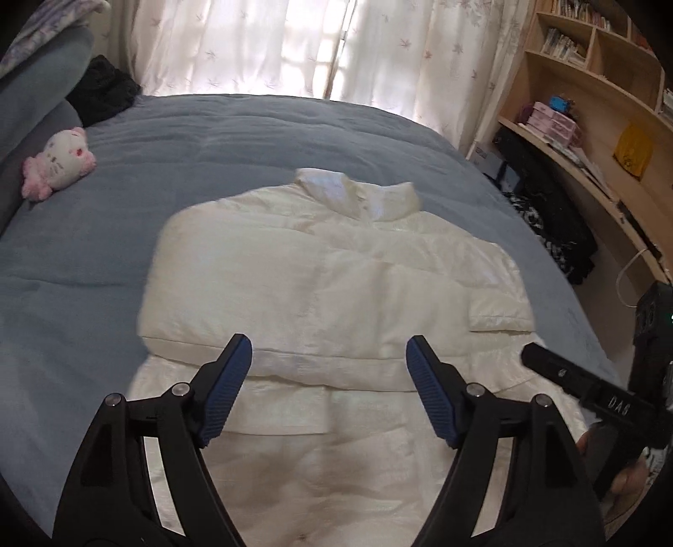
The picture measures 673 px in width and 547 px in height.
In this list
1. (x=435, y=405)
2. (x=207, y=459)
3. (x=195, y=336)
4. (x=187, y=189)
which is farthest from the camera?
(x=187, y=189)

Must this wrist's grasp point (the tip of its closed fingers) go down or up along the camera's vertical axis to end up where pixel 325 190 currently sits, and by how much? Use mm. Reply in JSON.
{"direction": "up", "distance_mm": 188}

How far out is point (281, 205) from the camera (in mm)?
429

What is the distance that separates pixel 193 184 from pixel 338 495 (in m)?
0.595

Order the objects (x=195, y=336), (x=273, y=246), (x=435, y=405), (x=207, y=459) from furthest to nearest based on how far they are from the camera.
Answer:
(x=273, y=246) → (x=195, y=336) → (x=207, y=459) → (x=435, y=405)

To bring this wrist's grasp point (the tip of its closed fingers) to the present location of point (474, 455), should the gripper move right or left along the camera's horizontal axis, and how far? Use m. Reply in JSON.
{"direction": "right", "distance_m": 0.038}

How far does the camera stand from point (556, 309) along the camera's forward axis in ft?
1.553

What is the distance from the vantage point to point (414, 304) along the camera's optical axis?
1.030 ft

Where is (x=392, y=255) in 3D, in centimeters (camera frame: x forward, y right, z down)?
(38.1, 8.7, -2.6)

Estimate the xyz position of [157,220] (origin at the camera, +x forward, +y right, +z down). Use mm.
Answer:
(395, -327, -96)

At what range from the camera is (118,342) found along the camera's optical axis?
0.773 ft

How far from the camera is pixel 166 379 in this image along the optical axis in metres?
0.210

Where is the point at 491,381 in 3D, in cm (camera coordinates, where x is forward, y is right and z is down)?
(27.4, 20.5, 14.3)

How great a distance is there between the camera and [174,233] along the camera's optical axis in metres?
0.319

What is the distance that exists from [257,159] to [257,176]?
0.090 m

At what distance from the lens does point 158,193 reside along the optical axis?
0.447 metres

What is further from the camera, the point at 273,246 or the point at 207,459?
the point at 273,246

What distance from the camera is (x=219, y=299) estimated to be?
0.263 m

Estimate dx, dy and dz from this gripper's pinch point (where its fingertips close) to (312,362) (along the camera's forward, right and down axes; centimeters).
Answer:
(11.8, -2.2, 5.5)

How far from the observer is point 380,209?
1.600 feet

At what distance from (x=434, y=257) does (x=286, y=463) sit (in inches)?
13.90

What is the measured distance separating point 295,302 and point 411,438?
0.638 feet

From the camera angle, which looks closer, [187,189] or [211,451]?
[211,451]

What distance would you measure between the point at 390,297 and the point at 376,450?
17.8 cm

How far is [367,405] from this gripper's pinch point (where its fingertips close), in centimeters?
15.4

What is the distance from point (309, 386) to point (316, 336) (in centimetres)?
5.2
